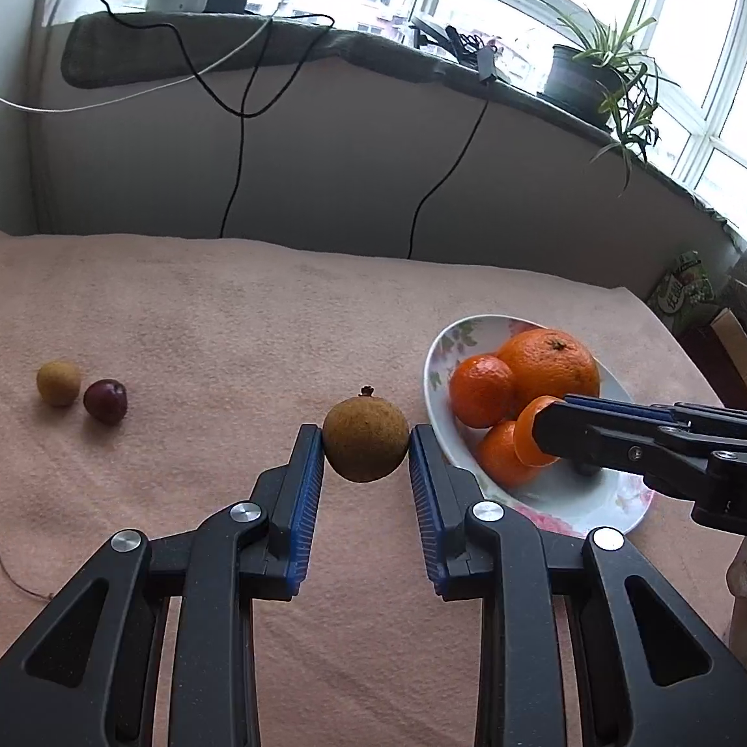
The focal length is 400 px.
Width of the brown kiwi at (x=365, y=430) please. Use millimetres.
26 mm

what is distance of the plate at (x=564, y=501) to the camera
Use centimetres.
20.0 cm

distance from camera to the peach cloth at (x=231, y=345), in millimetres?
236 mm

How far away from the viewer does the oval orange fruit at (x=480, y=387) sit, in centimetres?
20.2 cm

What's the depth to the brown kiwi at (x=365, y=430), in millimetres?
109 mm

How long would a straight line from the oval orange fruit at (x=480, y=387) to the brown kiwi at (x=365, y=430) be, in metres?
0.111 m

